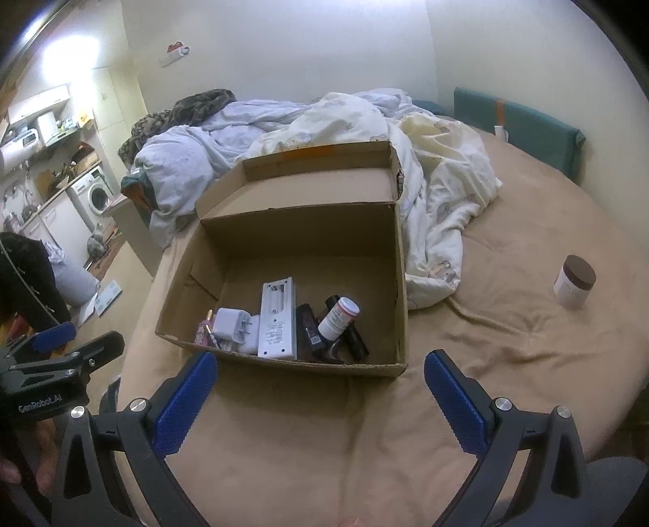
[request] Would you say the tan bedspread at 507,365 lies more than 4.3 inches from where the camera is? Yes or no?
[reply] yes
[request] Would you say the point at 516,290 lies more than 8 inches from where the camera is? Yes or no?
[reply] yes
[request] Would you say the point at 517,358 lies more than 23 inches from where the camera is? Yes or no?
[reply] no
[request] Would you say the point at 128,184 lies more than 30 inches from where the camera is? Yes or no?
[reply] no
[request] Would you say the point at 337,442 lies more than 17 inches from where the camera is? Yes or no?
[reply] no
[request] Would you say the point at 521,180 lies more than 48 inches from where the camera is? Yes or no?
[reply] no
